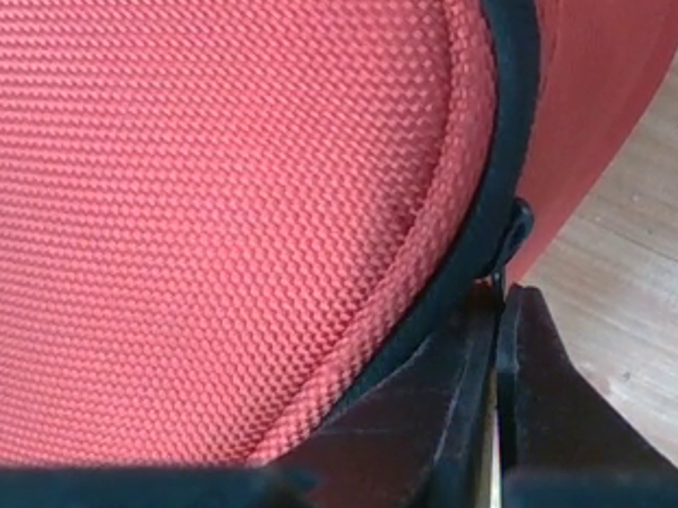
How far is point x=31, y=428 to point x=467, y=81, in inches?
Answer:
Roughly 3.6 in.
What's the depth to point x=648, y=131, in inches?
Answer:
I'd say 7.3 in.
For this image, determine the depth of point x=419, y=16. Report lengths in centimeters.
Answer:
Its depth is about 10.2 cm.
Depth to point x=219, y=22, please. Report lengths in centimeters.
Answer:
The depth is 11.4 cm.
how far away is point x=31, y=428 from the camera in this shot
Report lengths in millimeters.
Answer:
I'd say 155 mm.
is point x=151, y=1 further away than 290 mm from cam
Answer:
no
